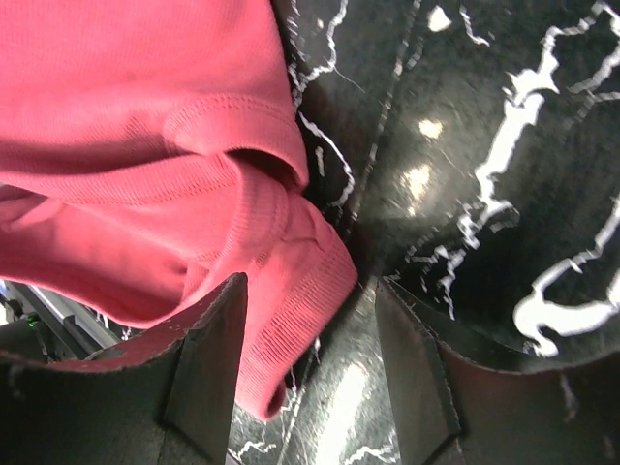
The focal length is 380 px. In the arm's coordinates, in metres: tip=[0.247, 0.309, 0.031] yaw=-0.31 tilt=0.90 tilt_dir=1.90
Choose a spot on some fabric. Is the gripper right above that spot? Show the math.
Fabric: pixel (153, 169)
Spot straight below the gripper: (309, 286)
Error right in the image ≈ -0.053 m
Error up in the image ≈ 0.046 m
Image right, in the arm's axes = (cos(yaw), sin(yaw)) = (cos(-0.31), sin(-0.31)) = (0.952, -0.305)
Image up, in the arm's axes = (-sin(yaw), cos(yaw)) = (0.305, 0.952)
Move = error right * image right + error up * image up = -0.053 * (0.952, -0.305) + 0.046 * (0.305, 0.952) = (-0.036, 0.060) m
New position = tip + move = (0.247, 0.309) + (-0.036, 0.060) = (0.211, 0.369) m
Length of the move = sqrt((-0.036)^2 + 0.060^2) = 0.070 m
Lined up (within 0.02 m)? 0.070 >= 0.02, so no
